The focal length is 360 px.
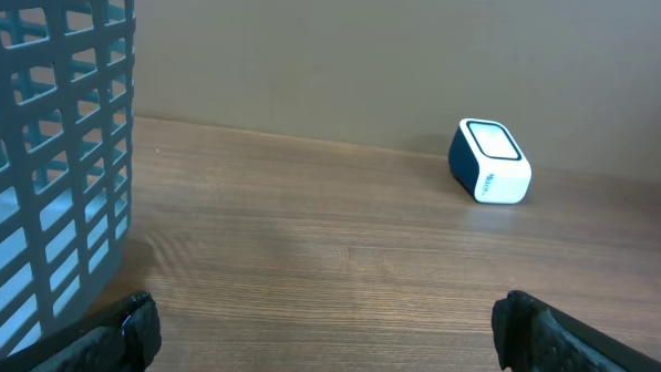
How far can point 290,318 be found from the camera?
0.30m

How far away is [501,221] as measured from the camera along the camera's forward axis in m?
0.49

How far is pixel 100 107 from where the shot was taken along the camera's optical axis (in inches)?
8.48

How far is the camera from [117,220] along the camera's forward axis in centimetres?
27.5

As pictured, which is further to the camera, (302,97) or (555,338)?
(302,97)

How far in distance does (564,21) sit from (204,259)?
2.053 ft

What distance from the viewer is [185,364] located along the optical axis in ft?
0.83

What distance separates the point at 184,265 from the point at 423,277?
9.26 inches

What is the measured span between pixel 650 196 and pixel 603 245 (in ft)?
0.96

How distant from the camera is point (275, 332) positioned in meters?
0.29

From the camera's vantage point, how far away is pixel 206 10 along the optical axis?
51.9cm

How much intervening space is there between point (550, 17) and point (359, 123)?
1.117 feet

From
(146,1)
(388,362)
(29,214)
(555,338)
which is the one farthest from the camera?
(146,1)

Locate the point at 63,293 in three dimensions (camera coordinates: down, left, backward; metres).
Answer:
(0.068, 0.169, -0.227)

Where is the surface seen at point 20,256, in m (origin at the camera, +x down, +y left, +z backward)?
(0.034, 0.149, -0.172)

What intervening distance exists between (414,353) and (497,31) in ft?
1.65

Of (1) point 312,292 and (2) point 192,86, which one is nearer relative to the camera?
(1) point 312,292

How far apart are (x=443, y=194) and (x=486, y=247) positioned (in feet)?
0.39

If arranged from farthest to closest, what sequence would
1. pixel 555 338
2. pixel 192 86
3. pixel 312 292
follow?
pixel 192 86 → pixel 312 292 → pixel 555 338

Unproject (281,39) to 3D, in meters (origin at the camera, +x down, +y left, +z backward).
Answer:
(-0.225, 0.075, -0.547)

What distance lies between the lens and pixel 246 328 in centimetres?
28.6

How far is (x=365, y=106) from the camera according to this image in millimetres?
612

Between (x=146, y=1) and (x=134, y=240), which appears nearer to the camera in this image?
(x=134, y=240)
